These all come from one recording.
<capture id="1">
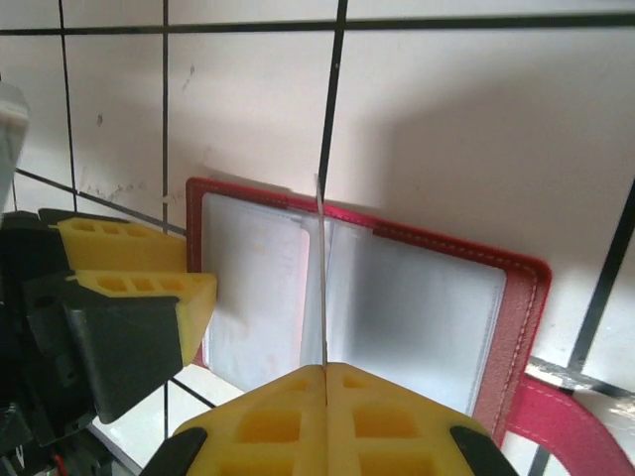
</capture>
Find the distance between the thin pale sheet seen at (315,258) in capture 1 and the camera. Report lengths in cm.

The thin pale sheet seen at (315,258) in capture 1 sits about 15.7 centimeters away.

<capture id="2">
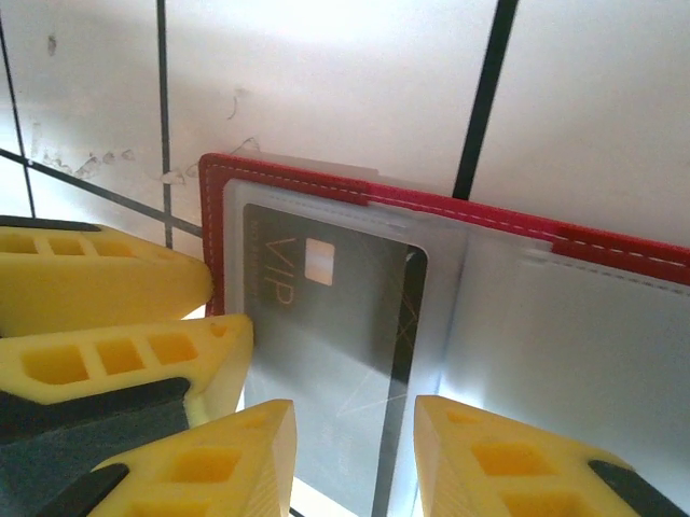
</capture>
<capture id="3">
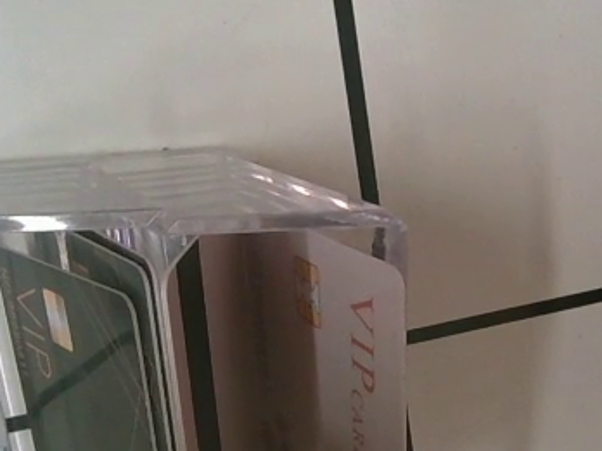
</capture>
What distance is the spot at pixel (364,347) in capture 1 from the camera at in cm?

Its depth is about 15.5 centimeters.

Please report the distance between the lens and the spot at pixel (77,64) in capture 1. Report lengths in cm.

Around 23.8 centimeters.

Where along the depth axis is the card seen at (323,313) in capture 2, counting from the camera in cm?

11.1 centimeters or so.

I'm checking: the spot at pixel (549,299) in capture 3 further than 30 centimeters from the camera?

No

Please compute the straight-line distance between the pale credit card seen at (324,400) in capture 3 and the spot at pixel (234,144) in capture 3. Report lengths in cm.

Somewhere around 6.2 centimeters.

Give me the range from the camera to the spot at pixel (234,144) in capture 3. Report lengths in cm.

I'd say 15.1 centimeters.

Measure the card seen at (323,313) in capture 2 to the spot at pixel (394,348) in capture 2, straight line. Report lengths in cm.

The distance is about 2.1 centimeters.

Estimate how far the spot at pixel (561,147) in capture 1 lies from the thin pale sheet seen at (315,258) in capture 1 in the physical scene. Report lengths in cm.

They're about 9.1 centimeters apart.

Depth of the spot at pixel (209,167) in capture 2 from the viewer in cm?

12.7 centimeters.

